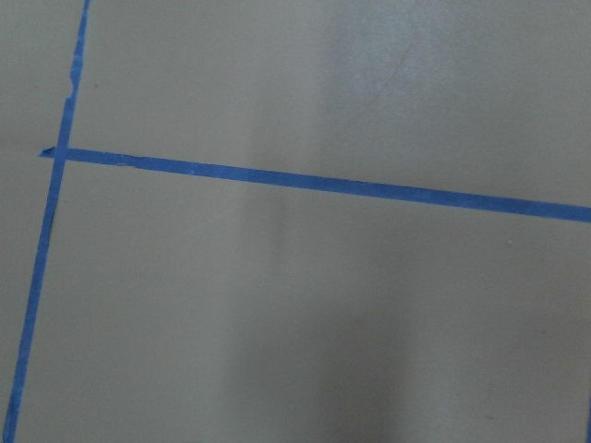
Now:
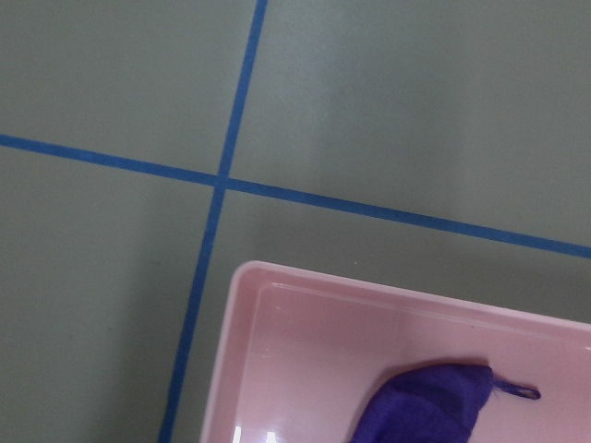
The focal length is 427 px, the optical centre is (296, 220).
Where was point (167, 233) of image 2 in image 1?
[548, 292]
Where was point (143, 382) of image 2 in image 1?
out of view
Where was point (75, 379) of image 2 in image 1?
out of view
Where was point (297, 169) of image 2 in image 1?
out of view
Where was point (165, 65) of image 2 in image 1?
[511, 62]
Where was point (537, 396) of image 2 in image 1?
out of view
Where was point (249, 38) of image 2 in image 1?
out of view
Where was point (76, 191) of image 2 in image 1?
[415, 240]
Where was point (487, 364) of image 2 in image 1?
out of view
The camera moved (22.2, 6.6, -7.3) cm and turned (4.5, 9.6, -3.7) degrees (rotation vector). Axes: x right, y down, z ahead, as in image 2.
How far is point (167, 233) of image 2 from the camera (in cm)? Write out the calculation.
In image 1: (548, 292)
Lens distortion: small
Without the rotation = (548, 292) rotated by (-4.5, -9.6, 3.7) degrees = (457, 333)
Shift in x = 457 - 167 = 290 px
Pixels from centre = 457 - 296 = 161 px
Depth = (focal length * move right - pixels from centre * move ahead) / shift = (427 * 22.2 - 161 * (-7.3)) / 290 = (9479.4 - (-1175.3)) / 290 = 10654.7 / 290 = 36.7 cm
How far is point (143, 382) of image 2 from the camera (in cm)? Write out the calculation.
In image 1: out of view, so can't triangulate
Estimated depth ≈ 34.7 cm
